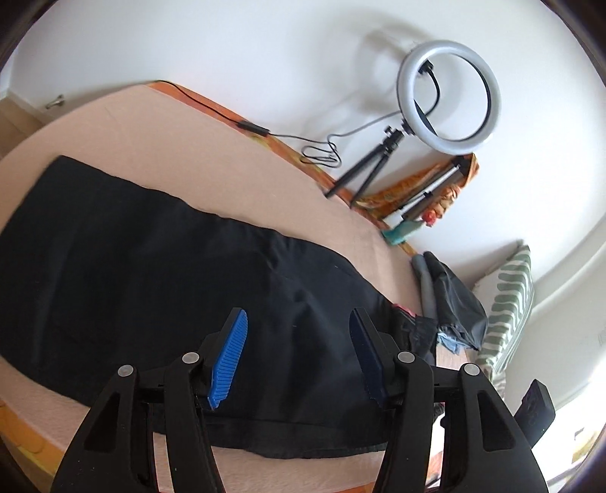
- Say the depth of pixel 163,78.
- Approximately 36.0 cm.
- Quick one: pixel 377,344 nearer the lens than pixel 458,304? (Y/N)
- Y
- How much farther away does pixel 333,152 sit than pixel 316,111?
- About 6.9 cm.
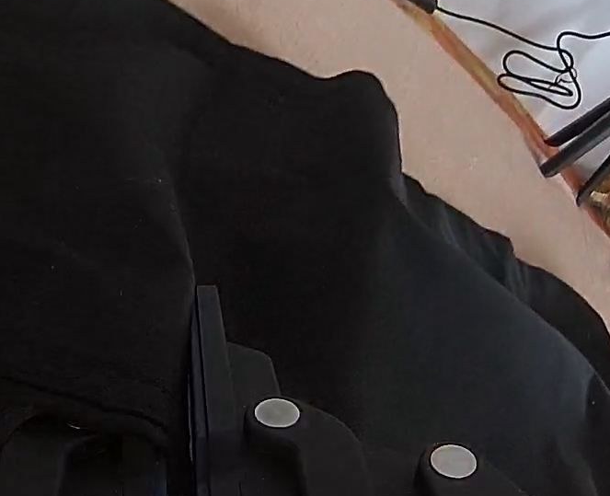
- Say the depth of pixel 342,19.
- Approximately 35.4 cm.
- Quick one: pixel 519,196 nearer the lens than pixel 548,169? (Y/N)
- Y
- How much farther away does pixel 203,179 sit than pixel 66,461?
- About 11.6 cm.
